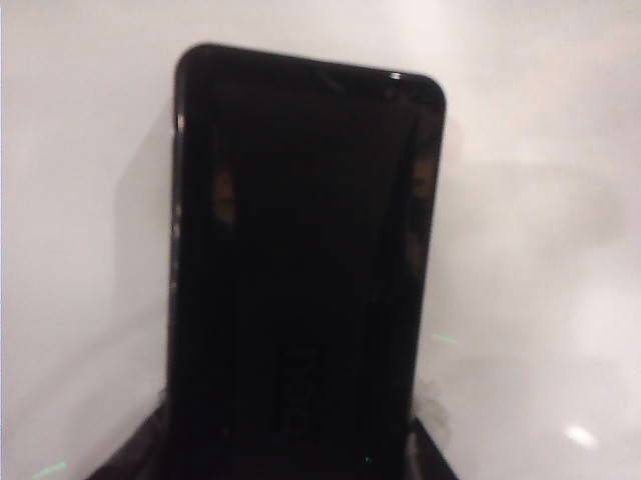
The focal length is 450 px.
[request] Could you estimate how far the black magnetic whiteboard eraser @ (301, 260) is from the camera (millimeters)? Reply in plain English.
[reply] The black magnetic whiteboard eraser @ (301, 260) appears at a camera distance of 91 millimeters.
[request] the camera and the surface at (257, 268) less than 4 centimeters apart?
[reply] No.
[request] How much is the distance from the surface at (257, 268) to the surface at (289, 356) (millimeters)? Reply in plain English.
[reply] The surface at (257, 268) and the surface at (289, 356) sit about 20 millimeters from each other.
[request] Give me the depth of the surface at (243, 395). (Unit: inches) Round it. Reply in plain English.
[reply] The range from the camera to the surface at (243, 395) is 4 inches.
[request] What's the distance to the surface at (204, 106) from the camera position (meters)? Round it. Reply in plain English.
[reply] In this image, the depth of the surface at (204, 106) is roughly 0.08 meters.
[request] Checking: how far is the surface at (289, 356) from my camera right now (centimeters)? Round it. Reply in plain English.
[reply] Measured from the camera, the surface at (289, 356) is 9 centimeters away.
